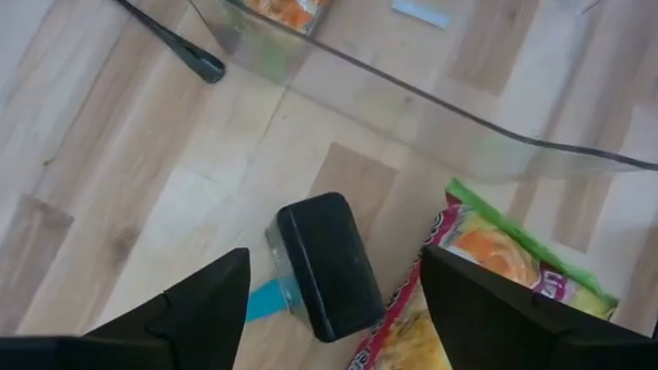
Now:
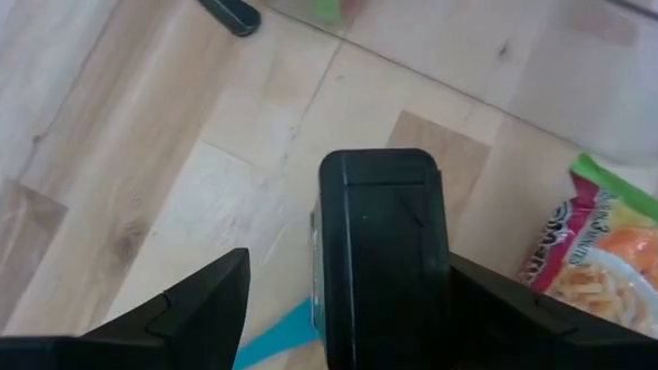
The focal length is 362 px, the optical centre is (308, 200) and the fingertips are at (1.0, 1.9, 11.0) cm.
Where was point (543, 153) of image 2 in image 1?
[434, 175]
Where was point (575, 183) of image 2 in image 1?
[447, 199]
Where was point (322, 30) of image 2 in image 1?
[271, 80]
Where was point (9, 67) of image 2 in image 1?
[19, 105]
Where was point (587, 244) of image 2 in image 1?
[448, 243]
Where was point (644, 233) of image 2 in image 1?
[485, 235]
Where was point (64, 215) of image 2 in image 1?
[70, 223]
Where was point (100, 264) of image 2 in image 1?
[101, 261]
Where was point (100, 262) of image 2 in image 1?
[101, 259]
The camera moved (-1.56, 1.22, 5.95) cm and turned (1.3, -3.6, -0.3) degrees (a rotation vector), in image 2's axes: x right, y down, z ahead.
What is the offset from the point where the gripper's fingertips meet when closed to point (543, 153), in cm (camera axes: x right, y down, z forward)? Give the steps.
Match in image 1: (434, 175)
Lens distortion: small
With the camera's turn undone = (434, 175) rotated by (-1.3, 3.6, 0.3) degrees = (460, 183)
Parallax in x = 460 - 543 = -83 px
Pixels from centre = 460 - 308 = 152 px
Depth = (focal length * move right - pixels from centre * move ahead) / parallax = (362 * (-1.56) - 152 * 5.95) / (-83) = (-564.72 - 904.4) / (-83) = -1469.12 / (-83) = 17.7 cm
Right of the camera ≈ 11.7 cm
Down from the camera ≈ -2.3 cm
Offset = (right, down, depth) - fingertips = (11.7, -2.3, 17.7) - (1.0, 1.9, 11.0) = (10.7, -4.2, 6.7) cm
Would closing now pinch that exact spot? no
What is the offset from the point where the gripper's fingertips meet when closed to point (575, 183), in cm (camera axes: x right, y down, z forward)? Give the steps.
Match in image 1: (447, 199)
Lens distortion: small
With the camera's turn undone = (447, 199) rotated by (-1.3, 3.6, 0.3) degrees = (474, 208)
Parallax in x = 474 - 575 = -101 px
Pixels from centre = 474 - 308 = 166 px
Depth = (focal length * move right - pixels from centre * move ahead) / parallax = (362 * (-1.56) - 166 * 5.95) / (-101) = (-564.72 - 987.7) / (-101) = -1552.42 / (-101) = 15.4 cm
Right of the camera = (x - centre x) * depth / focal length = (575 - 308) * 15.4 / 362 = 11.4 cm
Down from the camera = (y - centre y) * depth / focal length = (183 - 200) * 15.4 / 362 = -0.7 cm
Offset = (right, down, depth) - fingertips = (11.4, -0.7, 15.4) - (1.0, 1.9, 11.0) = (10.4, -2.6, 4.4) cm
Would closing now pinch that exact spot? no
